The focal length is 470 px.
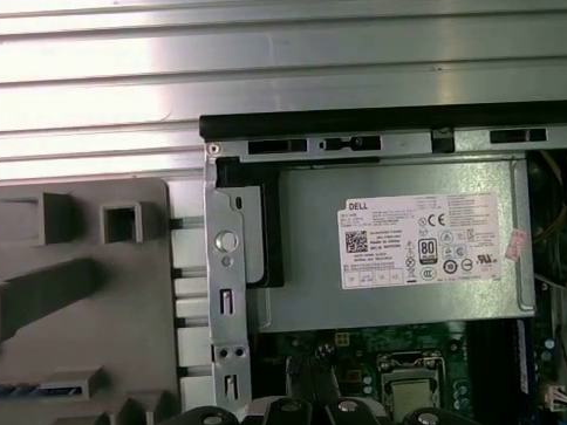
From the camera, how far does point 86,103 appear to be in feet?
1.226

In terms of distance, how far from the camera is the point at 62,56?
37.3cm

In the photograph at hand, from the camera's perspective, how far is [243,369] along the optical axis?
8.15 inches

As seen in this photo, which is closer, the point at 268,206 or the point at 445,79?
the point at 268,206

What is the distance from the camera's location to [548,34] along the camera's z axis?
0.382 meters

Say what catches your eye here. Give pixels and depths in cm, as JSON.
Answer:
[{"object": "grey holder tray", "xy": [38, 294], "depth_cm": 28.0}]

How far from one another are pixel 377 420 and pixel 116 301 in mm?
304

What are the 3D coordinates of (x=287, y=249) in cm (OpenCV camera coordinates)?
(0.2, 1.7, 21.9)

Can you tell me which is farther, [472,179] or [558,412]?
[558,412]

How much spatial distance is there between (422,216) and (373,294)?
4.4cm

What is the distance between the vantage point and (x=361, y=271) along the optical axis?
22.1cm

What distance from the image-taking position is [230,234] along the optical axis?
0.680ft

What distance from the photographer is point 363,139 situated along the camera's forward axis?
210 millimetres

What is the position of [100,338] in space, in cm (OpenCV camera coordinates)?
(-14.5, 10.0, 36.9)

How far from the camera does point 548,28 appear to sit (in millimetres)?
382

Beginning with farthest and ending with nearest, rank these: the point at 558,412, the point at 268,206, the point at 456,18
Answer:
1. the point at 456,18
2. the point at 558,412
3. the point at 268,206

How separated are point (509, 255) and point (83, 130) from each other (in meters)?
0.323

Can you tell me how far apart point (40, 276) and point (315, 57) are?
261 mm
